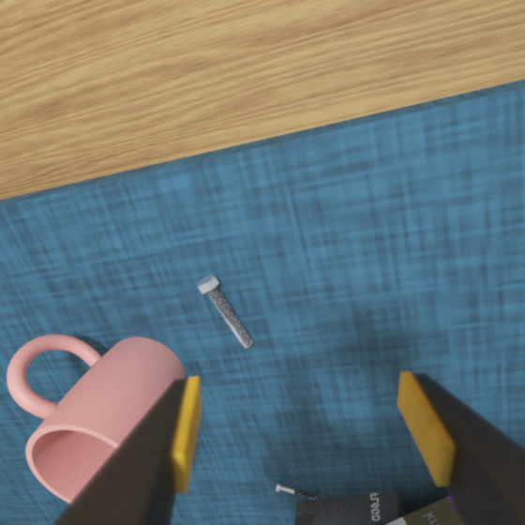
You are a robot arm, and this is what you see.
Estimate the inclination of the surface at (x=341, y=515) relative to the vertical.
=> roughly 0 deg
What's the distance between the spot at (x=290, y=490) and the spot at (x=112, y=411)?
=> roughly 7 in
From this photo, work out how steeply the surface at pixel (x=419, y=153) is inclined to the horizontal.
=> roughly 0 deg
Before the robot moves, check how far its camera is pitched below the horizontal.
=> roughly 62 deg
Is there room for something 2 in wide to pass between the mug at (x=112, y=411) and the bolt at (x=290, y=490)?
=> yes
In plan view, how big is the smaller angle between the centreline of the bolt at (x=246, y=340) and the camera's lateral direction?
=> roughly 60 deg
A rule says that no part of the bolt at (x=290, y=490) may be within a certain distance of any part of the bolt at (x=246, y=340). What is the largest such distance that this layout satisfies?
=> roughly 5 in
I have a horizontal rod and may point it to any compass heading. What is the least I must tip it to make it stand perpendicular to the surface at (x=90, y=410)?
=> roughly 1 deg
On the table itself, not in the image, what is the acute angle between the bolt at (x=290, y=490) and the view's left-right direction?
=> roughly 12 deg
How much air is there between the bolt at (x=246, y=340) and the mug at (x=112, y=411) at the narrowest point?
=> roughly 2 in
